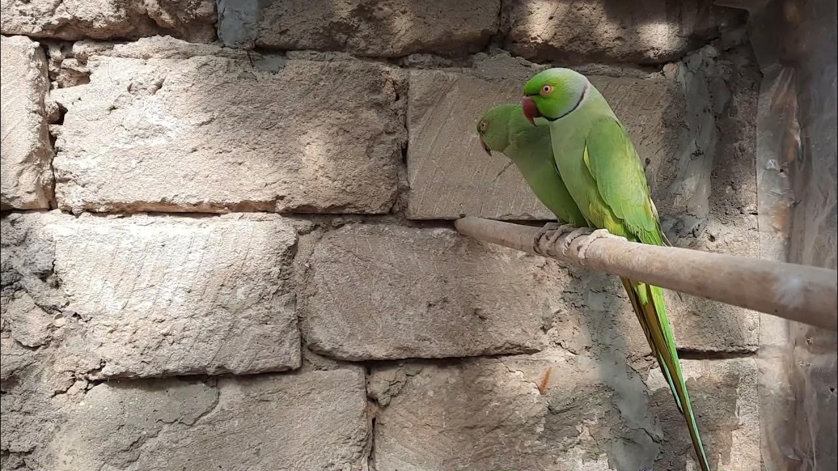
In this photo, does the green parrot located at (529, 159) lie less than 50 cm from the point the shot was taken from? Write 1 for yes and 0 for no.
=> 0
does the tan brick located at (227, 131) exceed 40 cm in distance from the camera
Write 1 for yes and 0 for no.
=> 1
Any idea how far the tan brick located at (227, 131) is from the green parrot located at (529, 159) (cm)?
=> ~29.7 cm
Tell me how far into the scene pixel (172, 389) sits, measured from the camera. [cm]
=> ~72.4 cm
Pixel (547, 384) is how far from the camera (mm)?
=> ~801 mm
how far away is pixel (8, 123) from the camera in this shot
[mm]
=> ~691 mm
